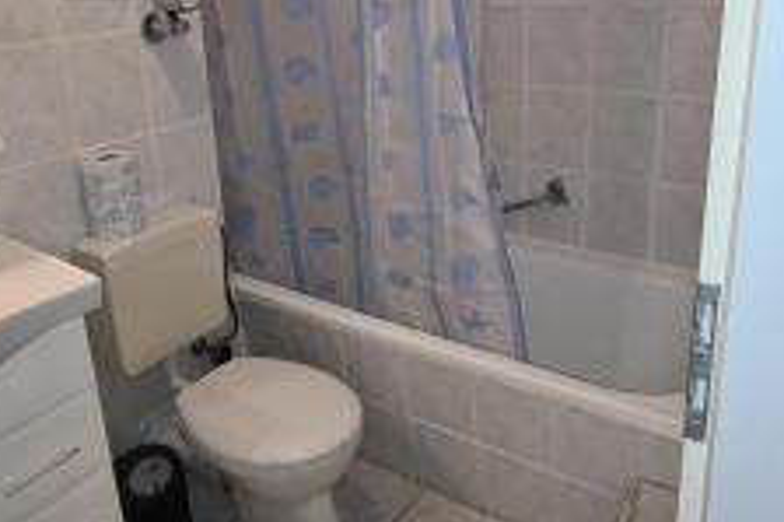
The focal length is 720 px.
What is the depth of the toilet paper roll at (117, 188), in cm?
163.6
